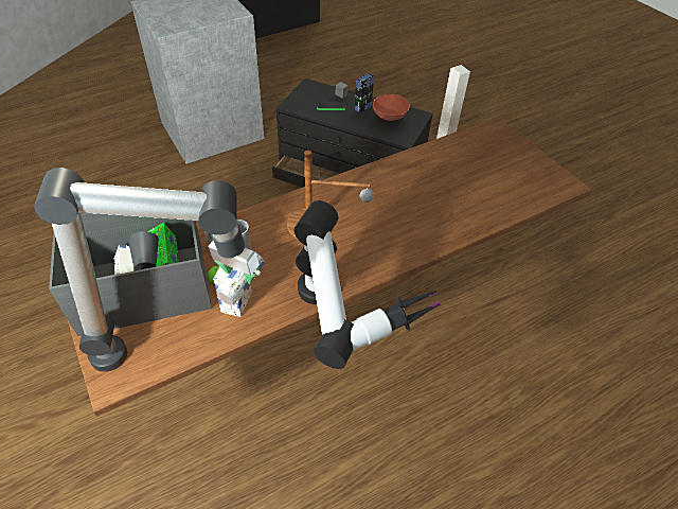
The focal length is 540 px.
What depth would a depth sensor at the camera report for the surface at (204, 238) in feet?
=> 5.8 feet
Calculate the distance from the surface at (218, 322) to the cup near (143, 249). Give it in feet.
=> 1.0 feet
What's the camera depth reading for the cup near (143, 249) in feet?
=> 4.8 feet
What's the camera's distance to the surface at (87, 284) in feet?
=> 3.9 feet
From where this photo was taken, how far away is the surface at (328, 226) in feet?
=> 4.6 feet
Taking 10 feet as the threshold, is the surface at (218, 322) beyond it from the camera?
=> nope
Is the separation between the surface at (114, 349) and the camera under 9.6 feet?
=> yep
